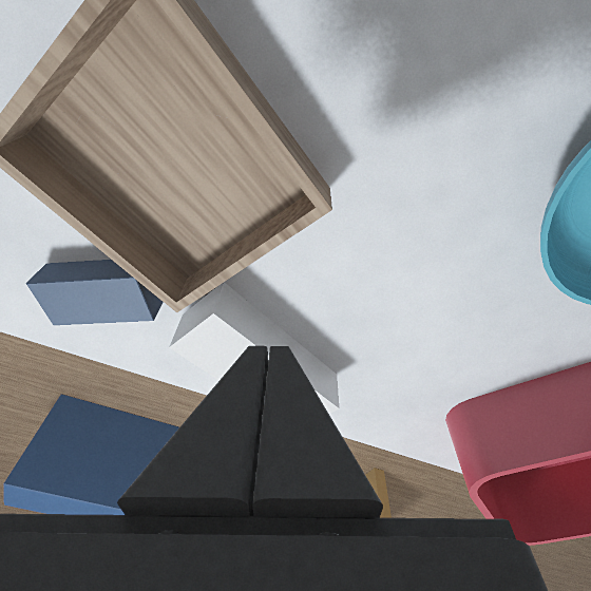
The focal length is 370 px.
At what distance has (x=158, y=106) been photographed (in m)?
0.185

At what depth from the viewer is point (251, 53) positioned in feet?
0.566

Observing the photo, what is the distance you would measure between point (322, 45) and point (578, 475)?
43.2 cm

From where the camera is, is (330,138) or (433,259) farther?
(433,259)

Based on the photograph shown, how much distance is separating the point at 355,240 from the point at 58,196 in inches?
6.45

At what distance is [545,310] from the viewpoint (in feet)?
0.851

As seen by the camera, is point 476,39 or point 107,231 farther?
point 107,231

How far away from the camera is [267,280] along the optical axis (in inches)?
9.88

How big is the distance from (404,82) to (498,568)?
0.187 m

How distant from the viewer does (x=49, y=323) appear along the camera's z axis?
0.924 feet

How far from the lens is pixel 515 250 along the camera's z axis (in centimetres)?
23.1

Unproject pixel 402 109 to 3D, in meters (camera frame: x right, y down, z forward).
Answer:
(0.053, -0.092, 0.185)

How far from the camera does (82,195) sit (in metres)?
0.207

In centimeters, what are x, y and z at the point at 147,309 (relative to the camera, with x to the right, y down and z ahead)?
(-9.5, 0.9, 23.9)

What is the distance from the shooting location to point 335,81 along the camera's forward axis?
179 mm

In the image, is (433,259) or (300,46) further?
(433,259)

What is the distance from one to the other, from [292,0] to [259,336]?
179 mm
